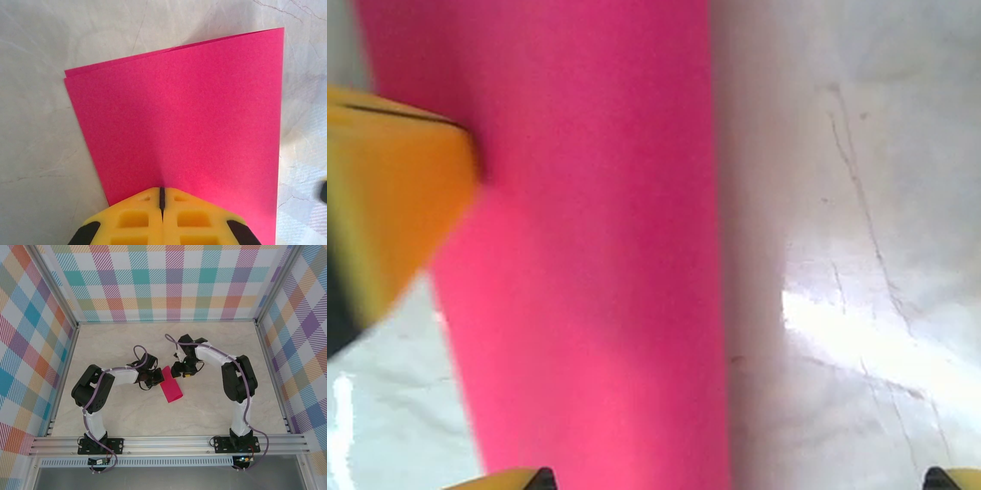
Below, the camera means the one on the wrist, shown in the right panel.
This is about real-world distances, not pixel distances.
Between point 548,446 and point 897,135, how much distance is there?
110mm

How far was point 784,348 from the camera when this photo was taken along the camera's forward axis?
13.0 centimetres

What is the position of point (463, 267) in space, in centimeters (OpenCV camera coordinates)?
(-4.2, 0.5, 15.8)

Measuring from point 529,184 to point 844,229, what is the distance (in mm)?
62

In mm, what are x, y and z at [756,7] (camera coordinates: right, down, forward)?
(16, -38, 107)

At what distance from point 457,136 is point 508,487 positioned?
0.076 meters

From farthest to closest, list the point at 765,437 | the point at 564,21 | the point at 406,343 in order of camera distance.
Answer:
the point at 406,343 > the point at 765,437 > the point at 564,21

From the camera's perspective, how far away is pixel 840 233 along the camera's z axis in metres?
0.115

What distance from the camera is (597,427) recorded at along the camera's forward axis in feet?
0.492

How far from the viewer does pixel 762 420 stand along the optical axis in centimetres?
13.9

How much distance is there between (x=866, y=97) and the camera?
10.4cm

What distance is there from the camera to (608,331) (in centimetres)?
13.8

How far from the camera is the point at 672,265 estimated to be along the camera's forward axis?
5.01 inches

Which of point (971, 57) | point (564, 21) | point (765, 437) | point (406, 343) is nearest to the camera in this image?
point (971, 57)

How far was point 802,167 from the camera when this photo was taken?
114mm

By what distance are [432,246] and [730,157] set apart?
5.8 centimetres

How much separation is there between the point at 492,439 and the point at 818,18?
5.20 inches

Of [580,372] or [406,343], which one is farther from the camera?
[406,343]

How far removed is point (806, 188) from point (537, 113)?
0.169 feet

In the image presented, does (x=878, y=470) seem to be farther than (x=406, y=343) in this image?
No

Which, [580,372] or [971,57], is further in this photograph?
[580,372]

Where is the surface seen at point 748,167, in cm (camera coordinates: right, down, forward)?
(1.7, -1.4, 11.9)

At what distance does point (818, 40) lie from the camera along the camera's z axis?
4.10 inches
